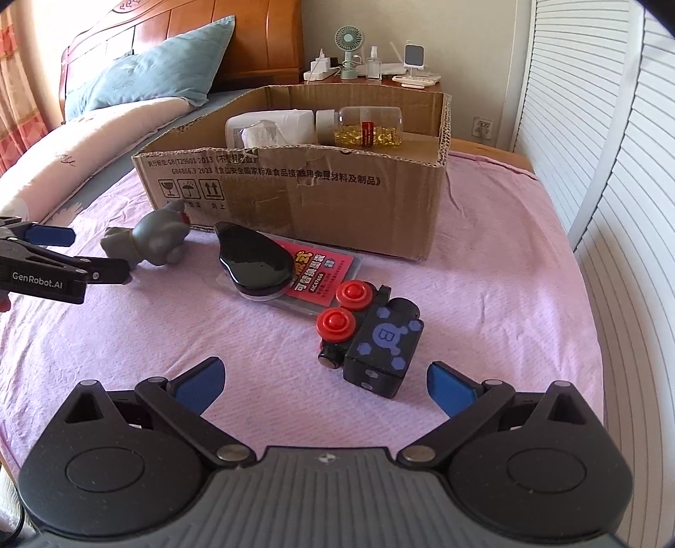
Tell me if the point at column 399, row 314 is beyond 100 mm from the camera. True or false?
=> True.
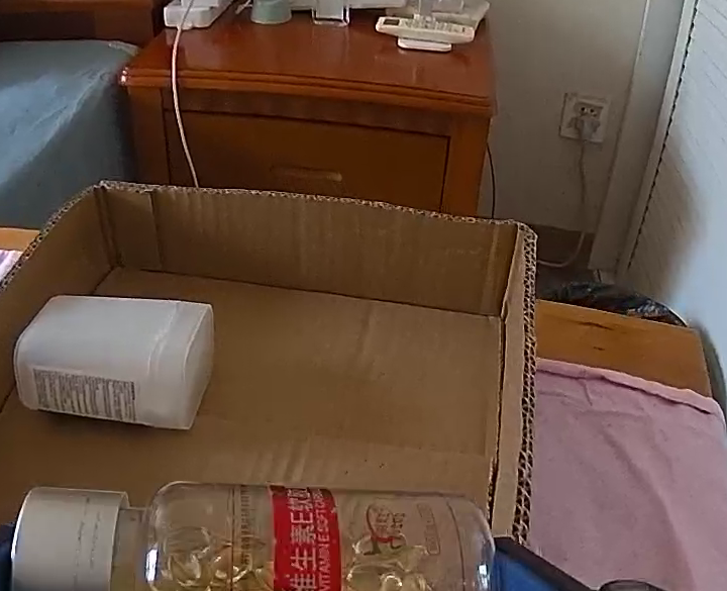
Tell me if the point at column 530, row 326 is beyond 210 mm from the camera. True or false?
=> True.
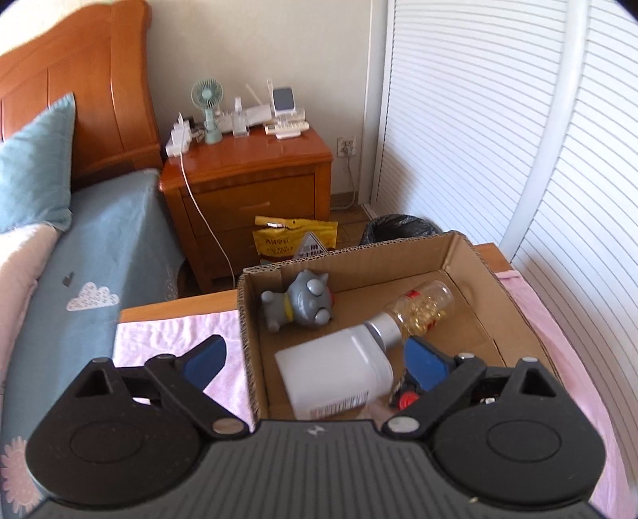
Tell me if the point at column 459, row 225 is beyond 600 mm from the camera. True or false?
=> True.
